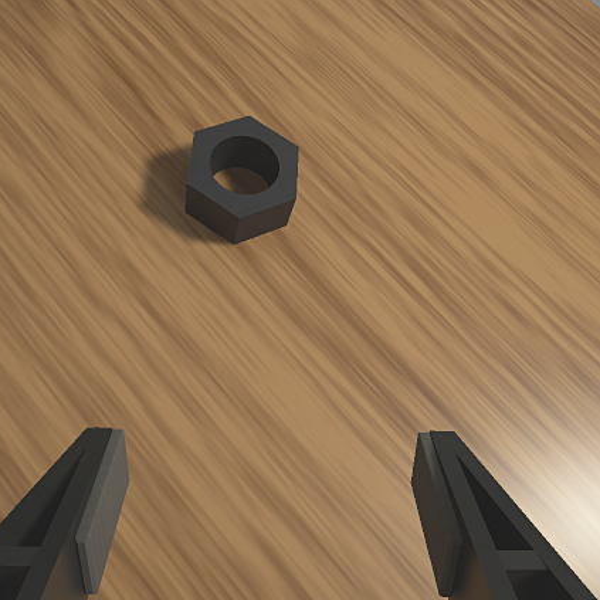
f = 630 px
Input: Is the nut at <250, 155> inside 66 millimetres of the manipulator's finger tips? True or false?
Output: false
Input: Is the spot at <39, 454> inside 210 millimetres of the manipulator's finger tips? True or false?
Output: true
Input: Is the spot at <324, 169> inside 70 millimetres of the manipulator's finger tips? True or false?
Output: false
